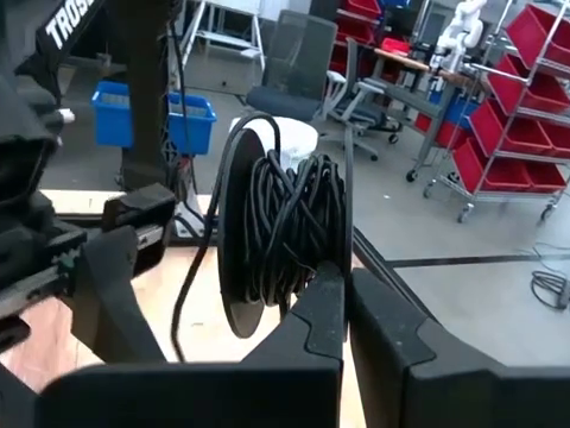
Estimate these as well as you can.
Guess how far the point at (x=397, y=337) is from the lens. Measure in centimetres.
6.5
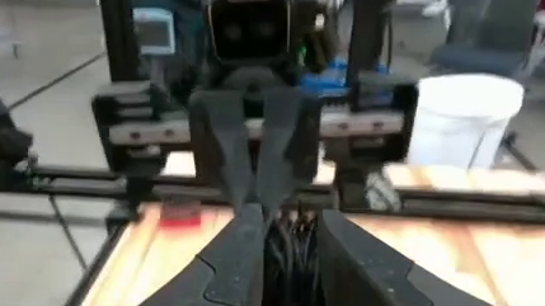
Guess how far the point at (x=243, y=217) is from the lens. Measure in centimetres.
9.6
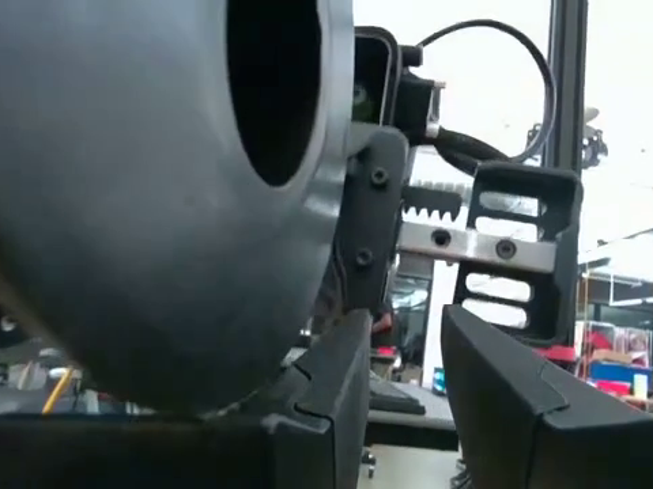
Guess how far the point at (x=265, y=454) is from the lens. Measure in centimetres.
3.5
